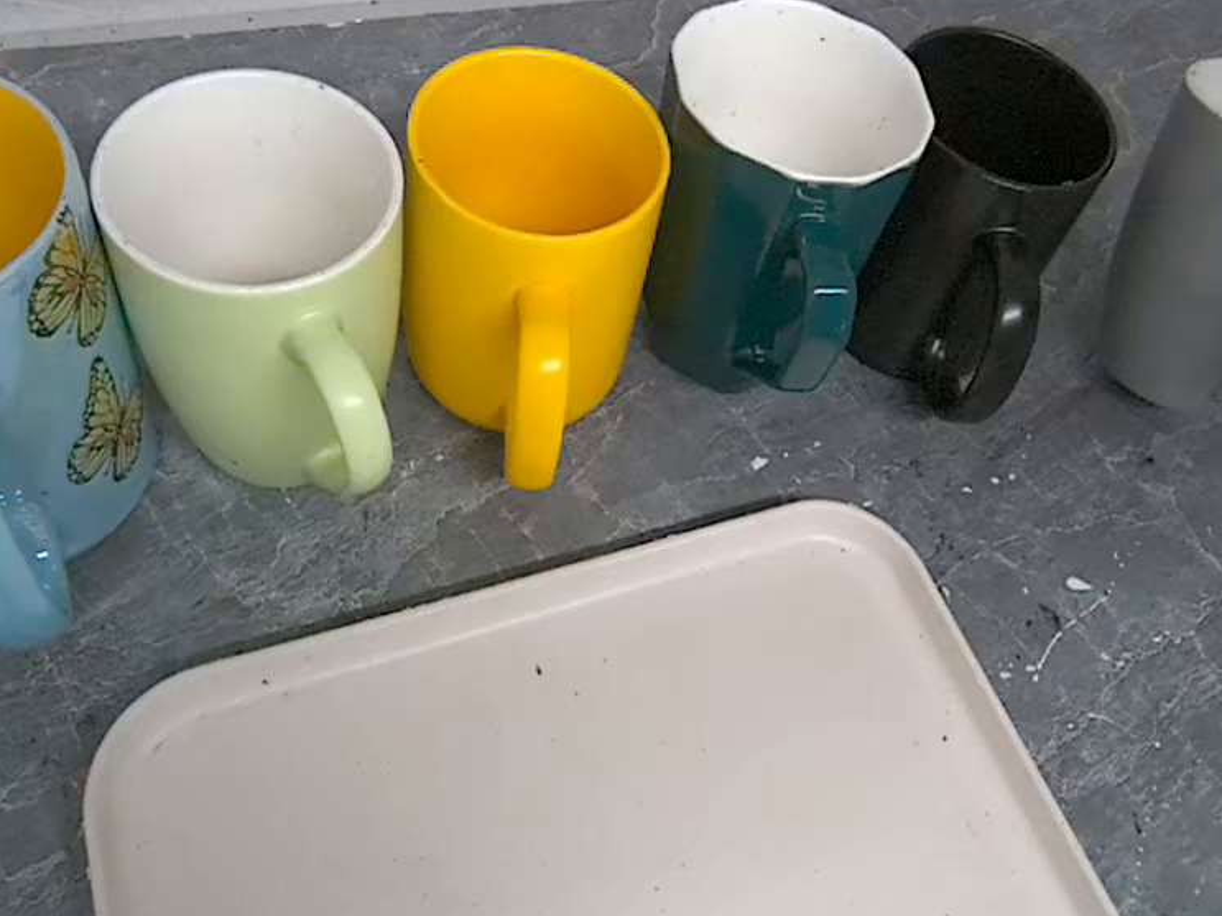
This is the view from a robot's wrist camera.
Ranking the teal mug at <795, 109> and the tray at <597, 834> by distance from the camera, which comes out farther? I think the teal mug.
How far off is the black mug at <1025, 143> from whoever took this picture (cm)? About 42 cm from the camera.
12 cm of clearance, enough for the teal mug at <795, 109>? yes
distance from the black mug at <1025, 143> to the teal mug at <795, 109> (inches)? About 4 in.
